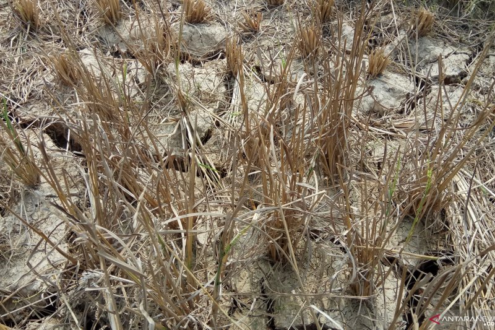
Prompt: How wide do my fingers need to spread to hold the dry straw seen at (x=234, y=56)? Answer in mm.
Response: 58 millimeters wide.

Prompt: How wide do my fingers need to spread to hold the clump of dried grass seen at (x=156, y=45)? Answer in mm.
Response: 115 millimeters wide.

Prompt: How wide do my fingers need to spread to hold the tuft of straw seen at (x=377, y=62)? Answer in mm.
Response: 66 millimeters wide.

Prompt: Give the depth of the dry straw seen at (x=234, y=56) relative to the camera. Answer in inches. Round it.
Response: Somewhere near 77 inches.

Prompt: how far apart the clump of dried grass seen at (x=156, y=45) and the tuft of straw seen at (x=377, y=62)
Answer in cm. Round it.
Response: Best guess: 77 centimeters.

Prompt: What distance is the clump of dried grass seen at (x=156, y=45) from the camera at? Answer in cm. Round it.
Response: Maybe 194 centimeters.

